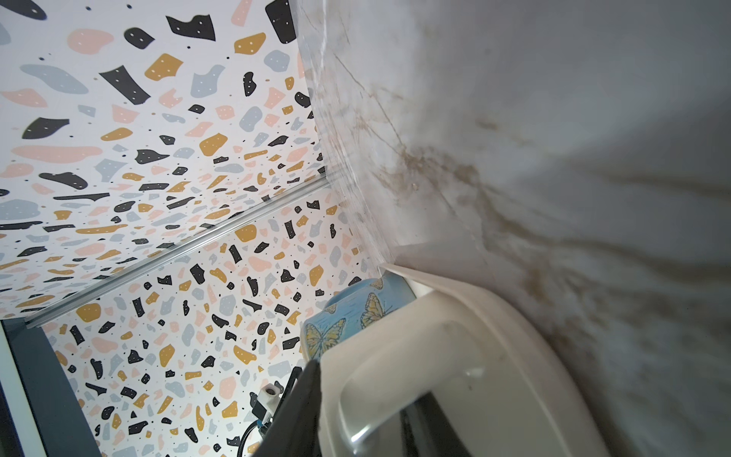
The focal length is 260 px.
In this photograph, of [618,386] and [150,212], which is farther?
[150,212]

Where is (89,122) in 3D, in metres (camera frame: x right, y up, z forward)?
(-0.329, 0.119, 0.311)

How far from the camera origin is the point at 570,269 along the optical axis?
0.203 feet

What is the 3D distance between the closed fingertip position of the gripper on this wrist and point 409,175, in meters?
0.09

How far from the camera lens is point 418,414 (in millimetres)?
69

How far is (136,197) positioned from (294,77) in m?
0.37

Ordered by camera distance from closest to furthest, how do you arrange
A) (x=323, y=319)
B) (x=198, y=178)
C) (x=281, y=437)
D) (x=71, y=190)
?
(x=281, y=437) < (x=323, y=319) < (x=71, y=190) < (x=198, y=178)

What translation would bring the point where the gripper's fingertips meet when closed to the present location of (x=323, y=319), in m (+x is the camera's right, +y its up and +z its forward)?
(-0.037, -0.034, 0.157)

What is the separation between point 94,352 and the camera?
2.532 ft

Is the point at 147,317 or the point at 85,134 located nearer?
the point at 85,134

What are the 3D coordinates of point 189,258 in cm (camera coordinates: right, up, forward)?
(-53.6, -9.2, 80.1)

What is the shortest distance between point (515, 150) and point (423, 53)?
0.141 ft

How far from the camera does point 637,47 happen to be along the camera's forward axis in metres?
0.04

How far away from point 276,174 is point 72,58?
0.43 meters

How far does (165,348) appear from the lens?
0.78m

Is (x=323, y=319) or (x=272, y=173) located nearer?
(x=323, y=319)

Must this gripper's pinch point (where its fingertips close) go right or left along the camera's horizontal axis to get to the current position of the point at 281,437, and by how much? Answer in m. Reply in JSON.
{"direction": "left", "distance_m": 0.020}

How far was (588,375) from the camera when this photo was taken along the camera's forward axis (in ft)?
0.23

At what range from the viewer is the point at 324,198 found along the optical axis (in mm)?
838

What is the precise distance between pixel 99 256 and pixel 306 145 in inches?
22.22

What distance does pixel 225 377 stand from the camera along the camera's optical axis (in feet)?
2.59

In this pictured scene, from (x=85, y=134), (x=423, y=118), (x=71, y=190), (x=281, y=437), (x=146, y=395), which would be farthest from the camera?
(x=146, y=395)

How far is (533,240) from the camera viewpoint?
0.07m

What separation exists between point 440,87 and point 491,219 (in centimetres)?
4.2

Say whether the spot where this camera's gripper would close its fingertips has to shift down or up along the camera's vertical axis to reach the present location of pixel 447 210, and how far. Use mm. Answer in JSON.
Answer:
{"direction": "up", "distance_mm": 57}

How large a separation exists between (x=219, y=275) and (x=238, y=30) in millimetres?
694

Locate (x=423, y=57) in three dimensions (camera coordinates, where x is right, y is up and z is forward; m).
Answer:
(0.020, 0.051, 0.082)
